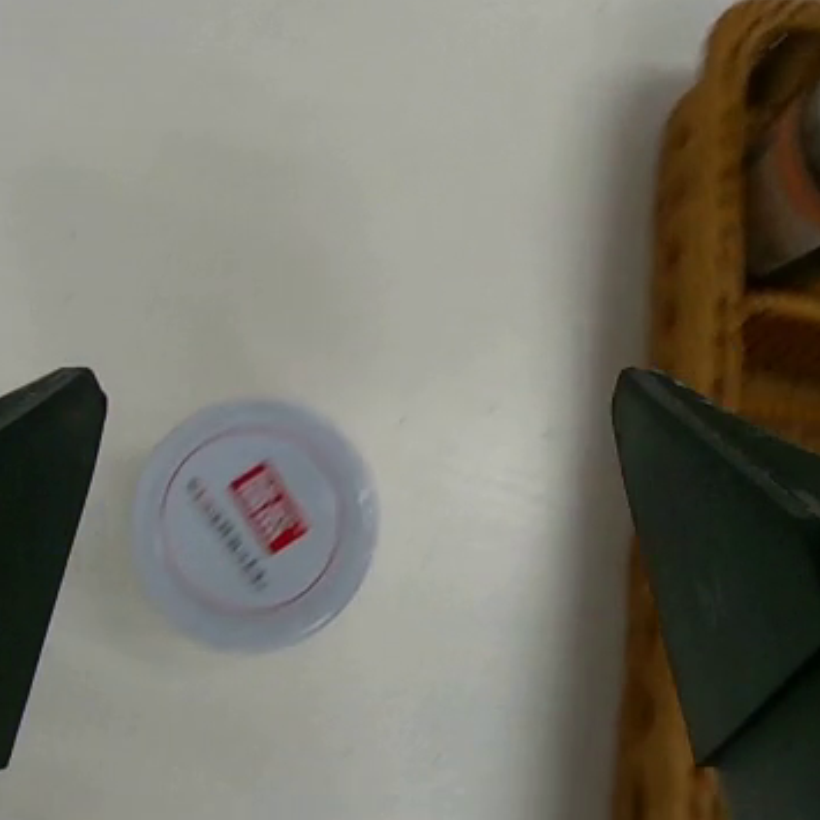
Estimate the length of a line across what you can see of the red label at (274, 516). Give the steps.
Real size ≈ 2.0 cm
Edge pixels: (248, 473), (290, 542)
Size in pixels = sqrt((290 - 248)^2 + (542 - 473)^2) = 81 px
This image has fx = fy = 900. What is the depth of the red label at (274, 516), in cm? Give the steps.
Distance from the camera = focal length * real size / size in pixels = 900 * 2.0 / 81 = 22.2 cm
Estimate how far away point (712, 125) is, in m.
0.306
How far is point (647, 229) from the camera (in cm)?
36.0
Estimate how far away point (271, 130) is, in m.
0.357
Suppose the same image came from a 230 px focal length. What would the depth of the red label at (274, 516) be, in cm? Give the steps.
Distance from the camera = focal length * real size / size in pixels = 230 * 2.0 / 81 = 5.7 cm
